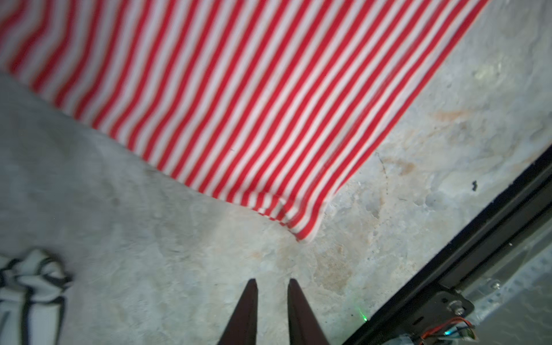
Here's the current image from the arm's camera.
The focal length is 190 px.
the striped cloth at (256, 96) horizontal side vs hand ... Left.
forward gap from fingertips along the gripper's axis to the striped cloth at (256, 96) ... 60 millimetres.
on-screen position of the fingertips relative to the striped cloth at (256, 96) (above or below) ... Below.
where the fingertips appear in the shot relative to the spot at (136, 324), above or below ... Above.
